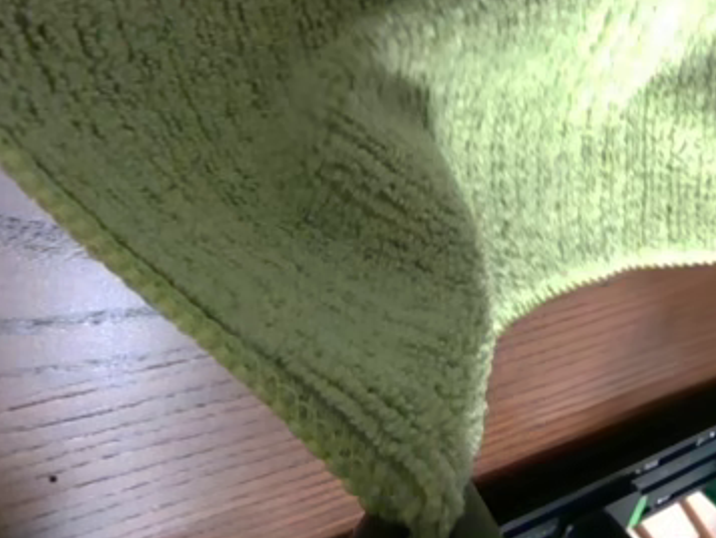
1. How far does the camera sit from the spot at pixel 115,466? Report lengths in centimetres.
About 18 centimetres
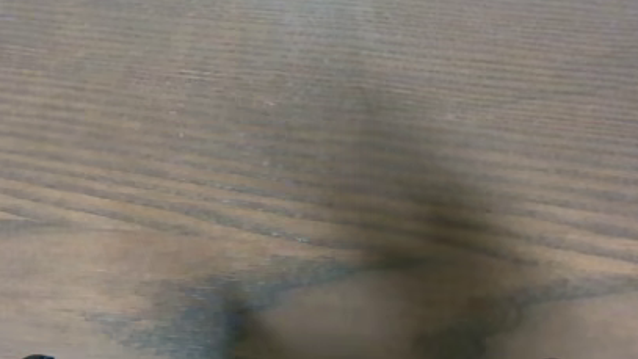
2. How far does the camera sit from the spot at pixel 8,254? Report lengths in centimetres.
About 19 centimetres
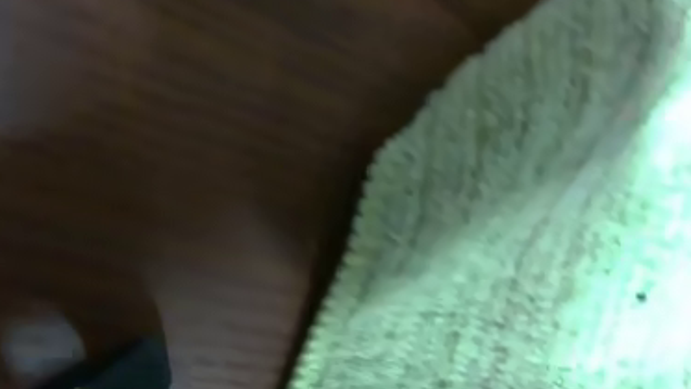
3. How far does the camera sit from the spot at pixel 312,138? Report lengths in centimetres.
About 11 centimetres
